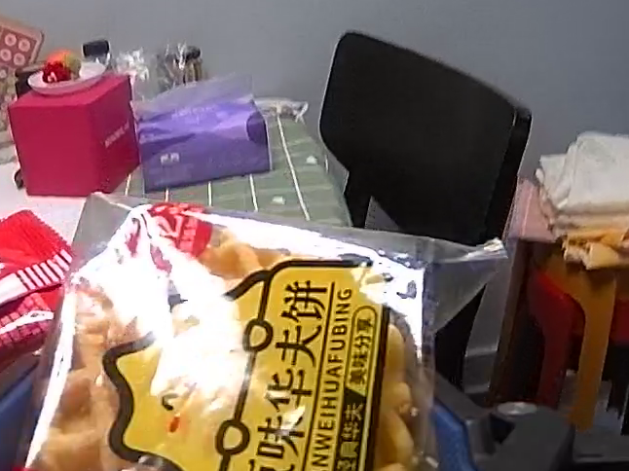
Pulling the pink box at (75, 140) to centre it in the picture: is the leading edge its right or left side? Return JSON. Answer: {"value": "right"}
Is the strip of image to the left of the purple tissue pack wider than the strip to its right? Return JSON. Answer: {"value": "no"}
